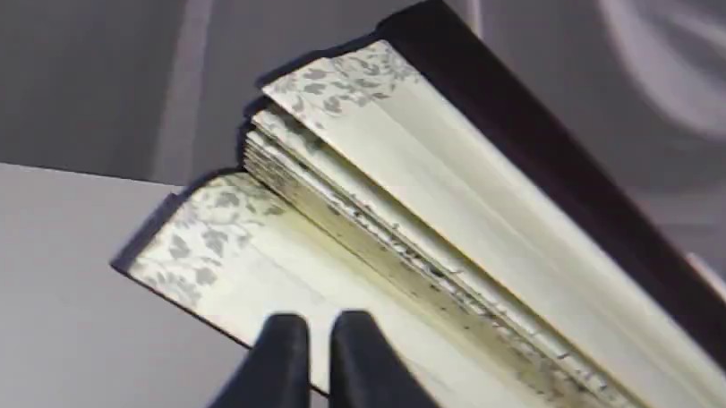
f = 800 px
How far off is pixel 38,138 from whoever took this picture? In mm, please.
1081
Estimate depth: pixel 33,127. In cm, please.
107.2
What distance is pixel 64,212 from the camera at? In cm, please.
51.4
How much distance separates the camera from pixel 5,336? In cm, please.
40.1
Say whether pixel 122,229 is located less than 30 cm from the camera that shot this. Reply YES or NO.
NO
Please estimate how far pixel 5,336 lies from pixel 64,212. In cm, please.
12.9
